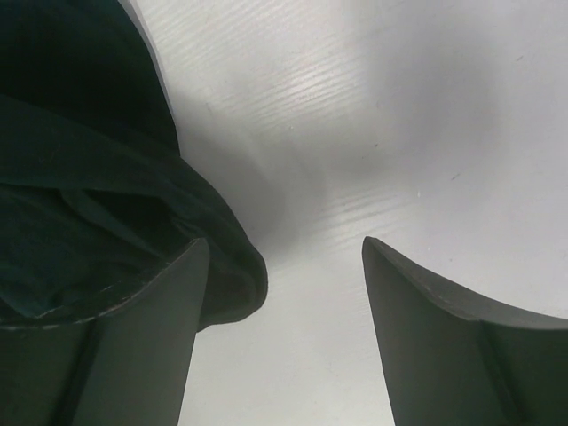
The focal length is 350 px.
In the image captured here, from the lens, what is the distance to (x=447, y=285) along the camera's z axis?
0.099m

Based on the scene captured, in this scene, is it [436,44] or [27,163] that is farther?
[436,44]

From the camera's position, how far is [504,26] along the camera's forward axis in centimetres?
18.3

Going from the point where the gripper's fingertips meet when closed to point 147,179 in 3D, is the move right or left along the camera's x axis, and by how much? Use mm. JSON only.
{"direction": "left", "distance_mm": 68}

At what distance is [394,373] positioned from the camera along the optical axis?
0.107 meters

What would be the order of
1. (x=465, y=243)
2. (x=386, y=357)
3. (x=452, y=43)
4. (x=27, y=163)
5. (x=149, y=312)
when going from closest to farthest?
(x=149, y=312), (x=386, y=357), (x=27, y=163), (x=452, y=43), (x=465, y=243)

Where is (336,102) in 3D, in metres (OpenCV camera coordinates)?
(0.031, -0.070, 0.210)

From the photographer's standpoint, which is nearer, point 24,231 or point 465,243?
point 24,231

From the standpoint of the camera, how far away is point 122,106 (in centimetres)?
22.4

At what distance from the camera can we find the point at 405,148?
0.211 meters

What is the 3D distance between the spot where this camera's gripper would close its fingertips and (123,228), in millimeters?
87

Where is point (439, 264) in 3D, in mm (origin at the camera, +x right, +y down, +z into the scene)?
(103, 32, 230)

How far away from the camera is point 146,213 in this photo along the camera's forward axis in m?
0.182

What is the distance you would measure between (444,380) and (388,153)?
16.2 centimetres

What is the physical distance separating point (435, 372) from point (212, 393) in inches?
10.98

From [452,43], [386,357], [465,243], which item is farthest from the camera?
[465,243]

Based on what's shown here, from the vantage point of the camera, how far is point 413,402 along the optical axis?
9.2 cm

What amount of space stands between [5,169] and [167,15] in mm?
129

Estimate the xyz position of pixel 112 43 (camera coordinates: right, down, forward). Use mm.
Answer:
(-110, -111, 219)

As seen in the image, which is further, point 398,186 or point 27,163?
point 398,186

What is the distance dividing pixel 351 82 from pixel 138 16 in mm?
141

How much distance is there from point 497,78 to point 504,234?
0.094 meters

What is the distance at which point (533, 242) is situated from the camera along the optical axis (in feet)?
0.706

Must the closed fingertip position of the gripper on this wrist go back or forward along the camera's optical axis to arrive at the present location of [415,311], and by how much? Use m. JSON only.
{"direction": "back", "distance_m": 0.059}

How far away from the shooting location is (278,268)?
25.3 centimetres

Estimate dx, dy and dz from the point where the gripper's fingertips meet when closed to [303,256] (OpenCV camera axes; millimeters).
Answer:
(15, 10, 97)

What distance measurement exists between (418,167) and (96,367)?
199 millimetres
